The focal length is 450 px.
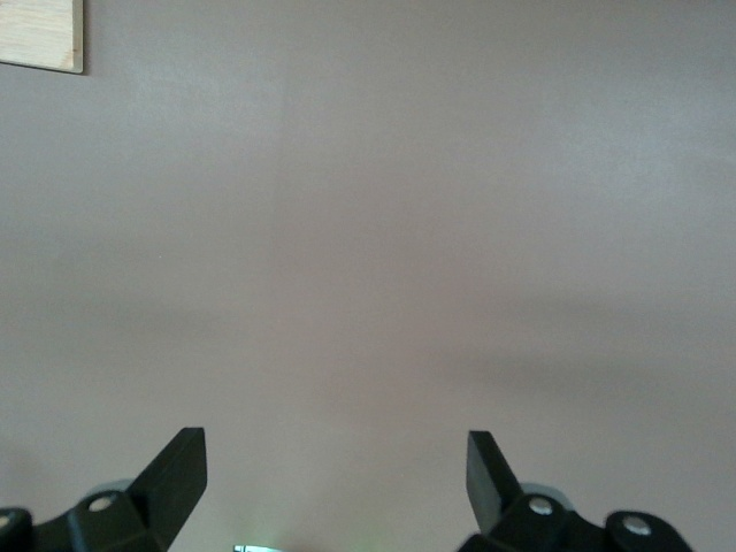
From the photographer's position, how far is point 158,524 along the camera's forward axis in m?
0.116

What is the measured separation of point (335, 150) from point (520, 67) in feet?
0.742

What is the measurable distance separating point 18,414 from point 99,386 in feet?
0.430

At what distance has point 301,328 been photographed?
22.54 inches

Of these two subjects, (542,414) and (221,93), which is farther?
(542,414)

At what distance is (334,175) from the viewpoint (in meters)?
0.527

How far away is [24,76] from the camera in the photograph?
51.8 cm

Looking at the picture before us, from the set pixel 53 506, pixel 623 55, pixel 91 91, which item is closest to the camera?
pixel 623 55

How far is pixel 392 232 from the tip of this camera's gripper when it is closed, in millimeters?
394

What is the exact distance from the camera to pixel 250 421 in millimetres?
607

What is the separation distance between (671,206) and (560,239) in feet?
0.429

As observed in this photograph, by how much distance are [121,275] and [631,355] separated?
0.659m

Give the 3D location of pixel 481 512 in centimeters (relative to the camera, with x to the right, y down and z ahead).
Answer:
(3.2, 6.8, 12.9)

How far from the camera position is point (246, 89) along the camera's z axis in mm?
510

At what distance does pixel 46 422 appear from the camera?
623mm

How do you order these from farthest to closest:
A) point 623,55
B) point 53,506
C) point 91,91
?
point 53,506, point 91,91, point 623,55

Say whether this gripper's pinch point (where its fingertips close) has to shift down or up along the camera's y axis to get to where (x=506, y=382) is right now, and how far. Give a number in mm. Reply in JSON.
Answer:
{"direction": "down", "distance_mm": 76}

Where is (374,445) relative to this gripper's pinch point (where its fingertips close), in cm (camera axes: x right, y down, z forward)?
(1.5, 16.9, 44.2)

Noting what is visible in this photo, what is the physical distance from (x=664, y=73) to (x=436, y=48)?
9.90 inches

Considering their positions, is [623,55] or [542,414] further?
[542,414]

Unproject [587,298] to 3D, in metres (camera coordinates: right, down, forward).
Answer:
(0.266, 0.025, 0.545)

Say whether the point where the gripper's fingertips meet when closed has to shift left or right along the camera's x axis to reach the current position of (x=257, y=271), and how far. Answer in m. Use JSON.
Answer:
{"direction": "left", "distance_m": 0.132}

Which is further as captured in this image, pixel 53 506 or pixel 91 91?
pixel 53 506

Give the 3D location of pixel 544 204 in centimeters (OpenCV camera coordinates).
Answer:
(20.4, -8.7, 52.2)

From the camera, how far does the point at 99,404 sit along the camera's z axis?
0.612 metres

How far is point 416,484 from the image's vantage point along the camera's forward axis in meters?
0.616

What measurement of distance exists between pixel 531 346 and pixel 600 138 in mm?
260
